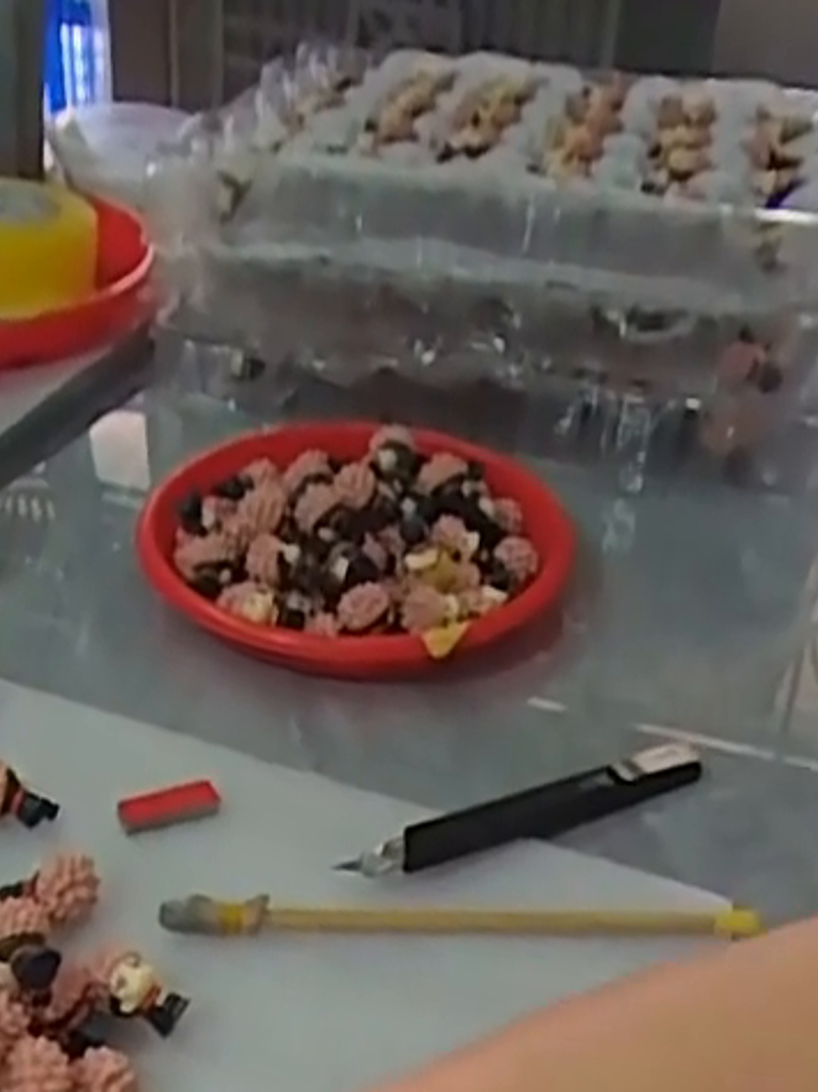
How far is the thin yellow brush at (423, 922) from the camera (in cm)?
42.2
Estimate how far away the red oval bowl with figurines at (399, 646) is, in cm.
57.1
